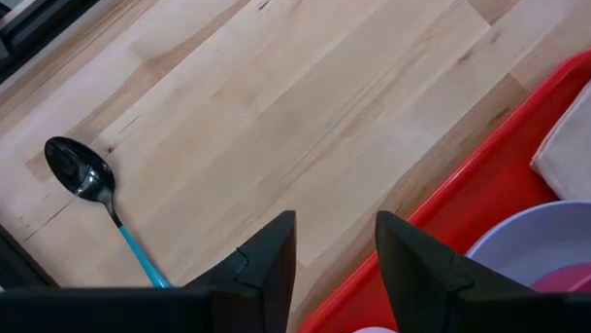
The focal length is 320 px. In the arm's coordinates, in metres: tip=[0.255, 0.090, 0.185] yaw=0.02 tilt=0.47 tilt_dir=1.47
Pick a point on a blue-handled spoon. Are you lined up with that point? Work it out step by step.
Blue-handled spoon: at (96, 194)
Spot straight below the gripper: (311, 217)
Offset right in the picture: about -0.194 m
Offset up in the picture: about 0.022 m
Picture right, in the arm's axes = (cos(yaw), sin(yaw)) = (cos(0.02), sin(0.02)) = (1.000, 0.020)
Picture up, in the arm's axes = (-sin(yaw), cos(yaw)) = (-0.020, 1.000)
Move = offset right * picture right + offset up * picture up = -0.194 * (1.000, 0.020) + 0.022 * (-0.020, 1.000) = (-0.194, 0.018) m
Goal = tip + move = (0.255, 0.090) + (-0.194, 0.018) = (0.061, 0.108) m
Distance to move = sqrt((-0.194)^2 + 0.018^2) = 0.195 m
Lined up (within 0.02 m)? 0.195 >= 0.02, so no
